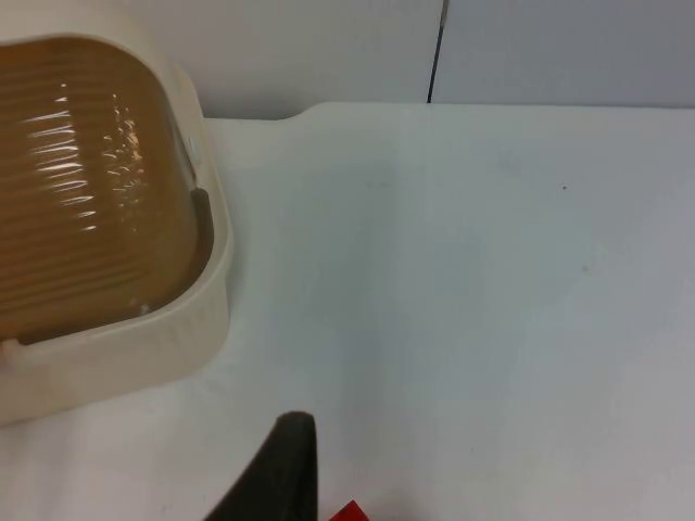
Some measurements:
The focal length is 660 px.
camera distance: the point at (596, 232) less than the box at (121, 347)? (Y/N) N
